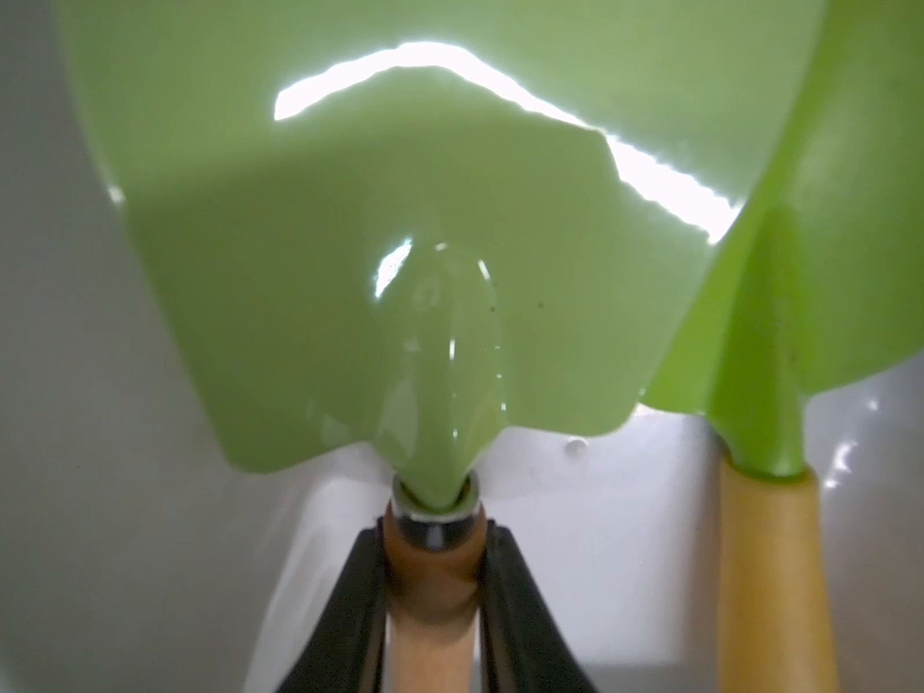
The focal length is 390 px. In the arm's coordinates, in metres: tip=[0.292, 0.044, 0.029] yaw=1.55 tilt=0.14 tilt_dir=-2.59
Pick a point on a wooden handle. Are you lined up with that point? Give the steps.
Wooden handle: at (433, 667)
Spot straight below the gripper: (426, 552)
Offset right in the picture ≈ 0.003 m
Offset up in the picture ≈ -0.012 m
Picture right, in the arm's axes = (cos(yaw), sin(yaw)) = (cos(1.55), sin(1.55)) = (0.021, 1.000)
Picture up, in the arm's axes = (-sin(yaw), cos(yaw)) = (-1.000, 0.021)
Move = offset right × picture right + offset up × picture up = 0.003 × (0.021, 1.000) + (-0.012) × (-1.000, 0.021) = (0.012, 0.003) m
New position = tip + move = (0.292, 0.044) + (0.012, 0.003) = (0.304, 0.047) m
Distance to move = √(0.012² + 0.003²) = 0.012 m
Lined up (within 0.02 m)? 0.012 < 0.02, so yes
